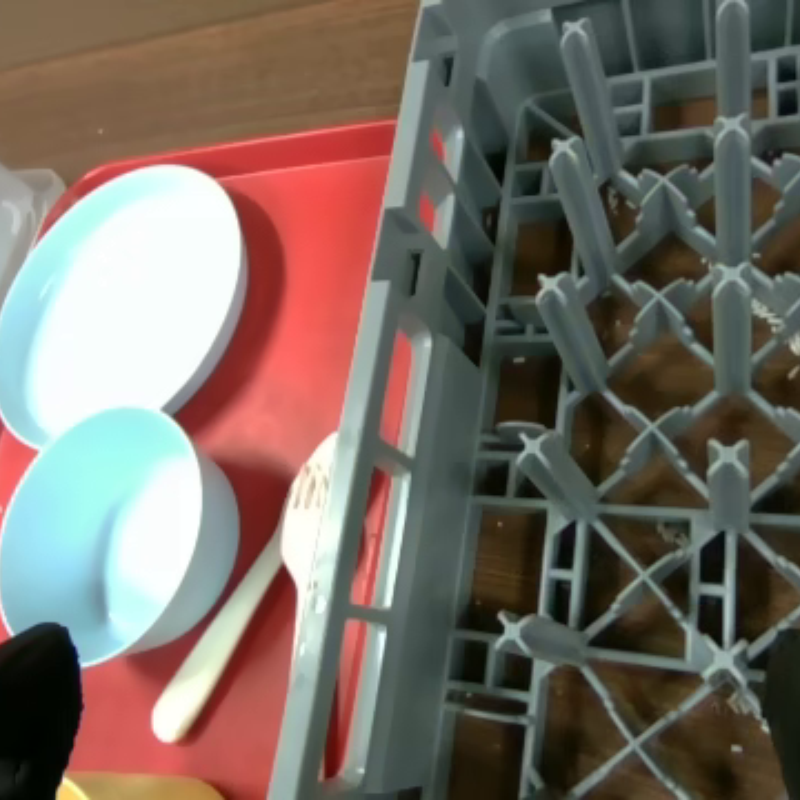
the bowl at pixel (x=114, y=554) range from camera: 35.8 cm.
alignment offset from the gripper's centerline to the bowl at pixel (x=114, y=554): Left: 15.5 cm; down: 14.9 cm.
